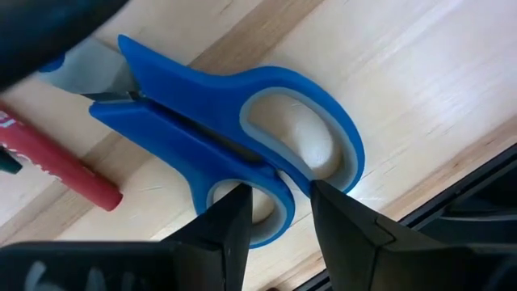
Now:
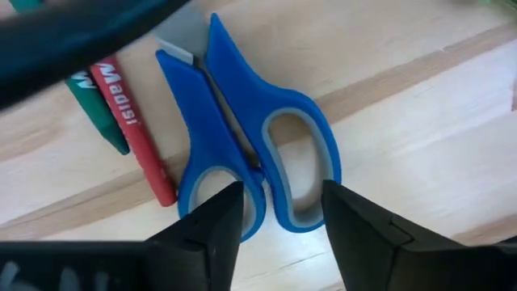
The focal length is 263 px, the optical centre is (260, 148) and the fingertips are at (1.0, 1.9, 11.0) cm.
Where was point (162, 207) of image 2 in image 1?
[108, 211]
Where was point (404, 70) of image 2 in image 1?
out of view
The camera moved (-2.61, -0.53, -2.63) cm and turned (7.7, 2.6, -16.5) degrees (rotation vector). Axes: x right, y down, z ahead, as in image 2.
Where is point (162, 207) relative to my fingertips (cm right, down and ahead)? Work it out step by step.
In image 1: (108, 211)
Lens distortion: small
With the camera's turn undone = (108, 211) rotated by (-7.7, -2.6, 16.5) degrees = (69, 200)
Shift in x = 69 − 162 = -93 px
Pixels from centre = 69 − 260 = -191 px
Depth = (focal length × move right − pixels from centre × move ahead) ÷ shift = (263 × (-2.61) − (-191) × (-2.63)) ÷ (-93) = (-686.43 − 502.33) ÷ (-93) = -1188.76 ÷ (-93) = 12.8 cm
Right of the camera = (x − centre x) × depth ÷ focal length = (162 − 260) × 12.8 ÷ 263 = -4.8 cm
Down from the camera = (y − centre y) × depth ÷ focal length = (207 − 148) × 12.8 ÷ 263 = 2.9 cm
From the fingertips = (right, down, depth) − fingertips = (-4.8, 2.9, 12.8) − (1.0, 1.9, 11.0) = (-5.8, 1.0, 1.8) cm
Between the fingers? no
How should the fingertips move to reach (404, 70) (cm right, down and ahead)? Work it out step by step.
In image 1: out of view, so can't triangulate
Depth by eye ≈ 10.9 cm
Right of the camera = (x − centre x) × depth ÷ focal length = (404 − 260) × 10.9 ÷ 263 = 6.0 cm
Down from the camera = (y − centre y) × depth ÷ focal length = (70 − 148) × 10.9 ÷ 263 = -3.2 cm
From the fingertips = (right, down, depth) − fingertips = (6.0, -3.2, 10.9) − (1.0, 1.9, 11.0) = (5.0, -5.1, -0.1) cm
Between the fingers? no
